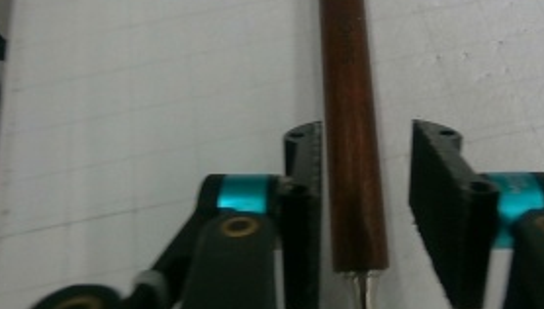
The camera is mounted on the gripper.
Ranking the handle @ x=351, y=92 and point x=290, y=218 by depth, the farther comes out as the handle @ x=351, y=92.
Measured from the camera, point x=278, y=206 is 7 cm away.
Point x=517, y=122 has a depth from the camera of 14 cm.
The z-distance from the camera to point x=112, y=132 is 17 cm.
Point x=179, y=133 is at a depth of 16 cm.
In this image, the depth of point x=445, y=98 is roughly 15 cm.
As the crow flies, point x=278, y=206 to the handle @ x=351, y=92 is 8 cm.
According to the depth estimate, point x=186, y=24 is 18 cm from the camera.
